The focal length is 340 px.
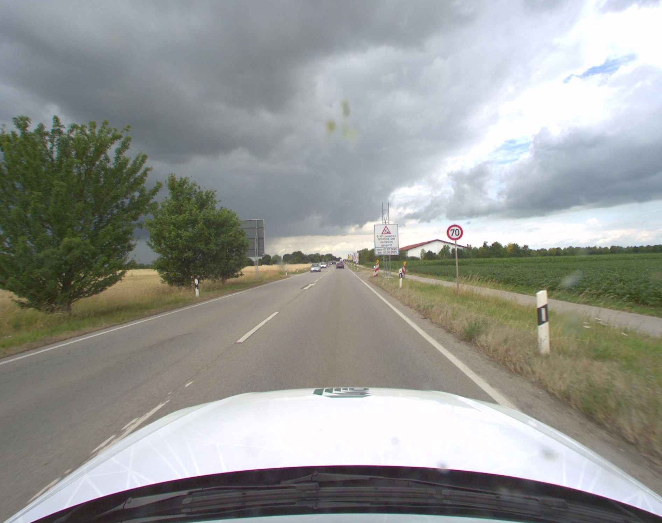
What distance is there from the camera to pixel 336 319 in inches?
347

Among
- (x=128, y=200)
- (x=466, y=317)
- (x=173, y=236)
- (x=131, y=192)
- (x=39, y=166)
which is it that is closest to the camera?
(x=466, y=317)

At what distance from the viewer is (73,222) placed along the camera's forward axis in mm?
10465

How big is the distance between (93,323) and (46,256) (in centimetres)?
219

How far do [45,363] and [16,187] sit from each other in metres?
7.49

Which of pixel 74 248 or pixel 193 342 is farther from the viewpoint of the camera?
pixel 74 248

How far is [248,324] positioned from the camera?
8357 millimetres

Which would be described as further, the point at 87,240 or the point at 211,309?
the point at 211,309

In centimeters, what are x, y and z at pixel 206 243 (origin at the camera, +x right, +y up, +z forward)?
(-732, 102, 2028)

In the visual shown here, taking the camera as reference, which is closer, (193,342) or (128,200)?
(193,342)

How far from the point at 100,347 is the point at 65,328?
3408mm

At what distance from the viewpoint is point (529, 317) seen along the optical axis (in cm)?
722

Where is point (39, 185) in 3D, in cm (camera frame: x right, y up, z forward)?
(-867, 223, 1029)

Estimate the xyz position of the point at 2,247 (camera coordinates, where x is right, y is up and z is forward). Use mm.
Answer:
(-9500, 392, 10044)

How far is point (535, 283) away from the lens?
54.8ft

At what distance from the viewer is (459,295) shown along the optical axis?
1183cm

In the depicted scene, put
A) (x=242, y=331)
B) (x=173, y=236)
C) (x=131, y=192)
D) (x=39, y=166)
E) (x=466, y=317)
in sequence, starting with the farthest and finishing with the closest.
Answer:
(x=173, y=236) → (x=131, y=192) → (x=39, y=166) → (x=242, y=331) → (x=466, y=317)

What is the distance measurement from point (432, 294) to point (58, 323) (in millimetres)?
12070

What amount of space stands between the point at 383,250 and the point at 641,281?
16732 mm

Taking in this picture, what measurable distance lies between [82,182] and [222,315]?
6861mm

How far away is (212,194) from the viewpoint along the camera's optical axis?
22005mm

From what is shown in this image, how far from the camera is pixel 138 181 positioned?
12.5 m

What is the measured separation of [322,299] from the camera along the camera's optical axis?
45.1 feet
